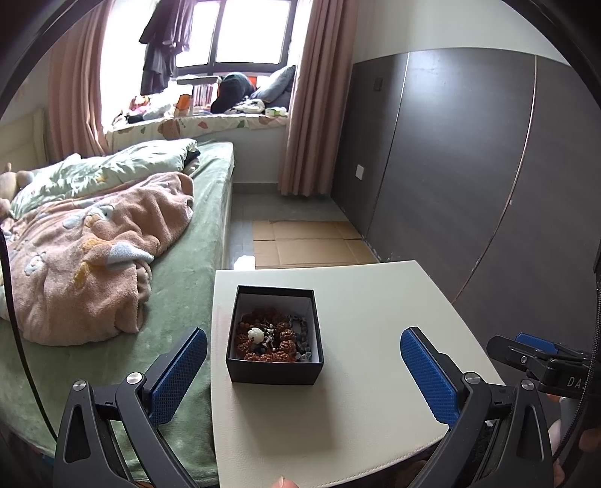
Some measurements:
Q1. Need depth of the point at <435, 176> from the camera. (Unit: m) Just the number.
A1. 0.790

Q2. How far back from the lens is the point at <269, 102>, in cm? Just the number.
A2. 151.5

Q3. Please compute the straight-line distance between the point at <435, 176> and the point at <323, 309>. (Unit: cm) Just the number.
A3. 79.2

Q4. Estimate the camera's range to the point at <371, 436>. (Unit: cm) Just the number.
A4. 20.3

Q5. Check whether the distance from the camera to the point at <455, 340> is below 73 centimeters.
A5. Yes.

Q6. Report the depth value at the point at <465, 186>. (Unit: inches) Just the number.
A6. 25.5

